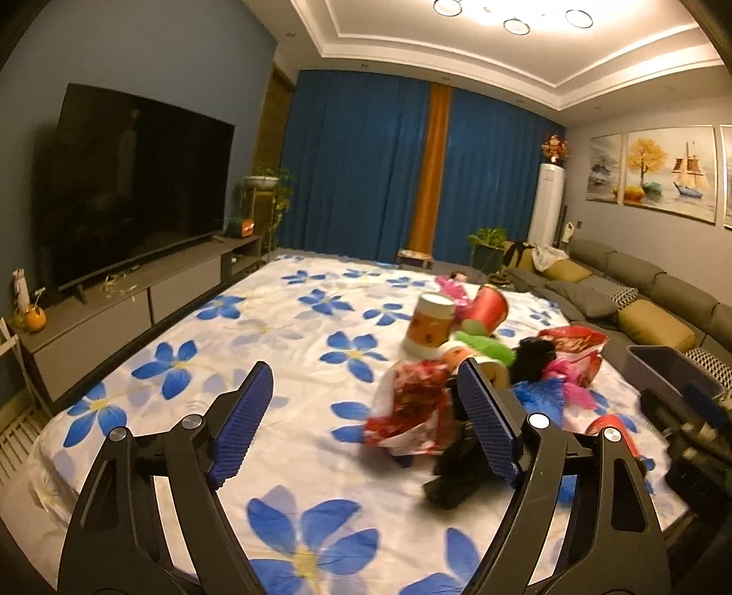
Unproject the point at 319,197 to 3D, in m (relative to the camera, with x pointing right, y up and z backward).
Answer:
(-0.554, 1.197, -3.236)

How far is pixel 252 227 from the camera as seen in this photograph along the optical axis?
2.205 m

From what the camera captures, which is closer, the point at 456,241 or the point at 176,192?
the point at 176,192

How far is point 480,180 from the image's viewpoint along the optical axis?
302.7cm

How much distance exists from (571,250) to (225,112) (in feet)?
11.479

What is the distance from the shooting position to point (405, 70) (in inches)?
97.54

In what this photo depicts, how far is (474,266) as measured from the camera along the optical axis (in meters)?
1.527

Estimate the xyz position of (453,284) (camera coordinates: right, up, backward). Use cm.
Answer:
(15.9, 2.3, -50.5)

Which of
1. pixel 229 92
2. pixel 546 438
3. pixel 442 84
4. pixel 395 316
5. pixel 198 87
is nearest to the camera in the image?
pixel 546 438

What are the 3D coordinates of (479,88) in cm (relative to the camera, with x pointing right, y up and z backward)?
(135.5, 246.4, -251.6)

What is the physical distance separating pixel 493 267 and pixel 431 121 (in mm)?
2372

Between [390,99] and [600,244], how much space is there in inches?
111.37

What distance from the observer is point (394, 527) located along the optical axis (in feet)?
0.499

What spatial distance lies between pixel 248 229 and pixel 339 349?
1.970 meters

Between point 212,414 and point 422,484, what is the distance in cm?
18.8

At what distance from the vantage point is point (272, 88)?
7.643 ft

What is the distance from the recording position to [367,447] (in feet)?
0.739

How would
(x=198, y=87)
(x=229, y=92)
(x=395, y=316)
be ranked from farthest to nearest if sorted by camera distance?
(x=229, y=92) → (x=198, y=87) → (x=395, y=316)

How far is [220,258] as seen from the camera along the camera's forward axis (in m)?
1.599

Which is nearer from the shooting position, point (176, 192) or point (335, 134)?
point (176, 192)

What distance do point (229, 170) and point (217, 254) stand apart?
924 millimetres

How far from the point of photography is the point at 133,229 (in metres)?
1.037

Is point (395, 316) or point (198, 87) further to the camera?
point (198, 87)
